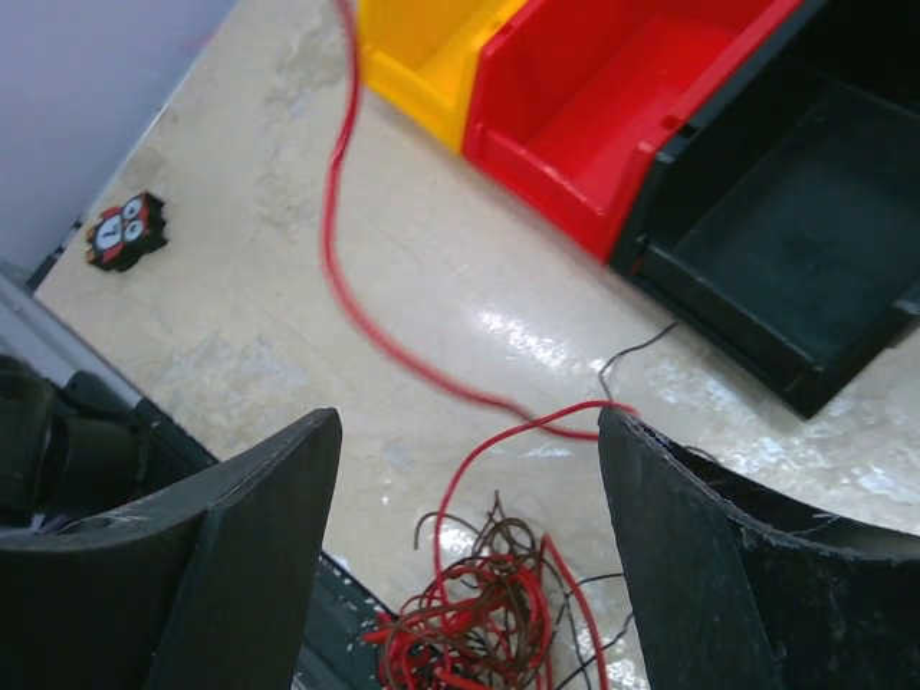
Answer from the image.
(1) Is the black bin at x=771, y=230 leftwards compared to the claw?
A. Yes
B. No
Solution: B. No
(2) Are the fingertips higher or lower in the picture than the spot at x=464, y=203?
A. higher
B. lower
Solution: B. lower
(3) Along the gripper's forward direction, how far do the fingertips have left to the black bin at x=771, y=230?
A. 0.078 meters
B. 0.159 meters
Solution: B. 0.159 meters
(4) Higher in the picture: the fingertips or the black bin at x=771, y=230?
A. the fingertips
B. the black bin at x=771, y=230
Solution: B. the black bin at x=771, y=230
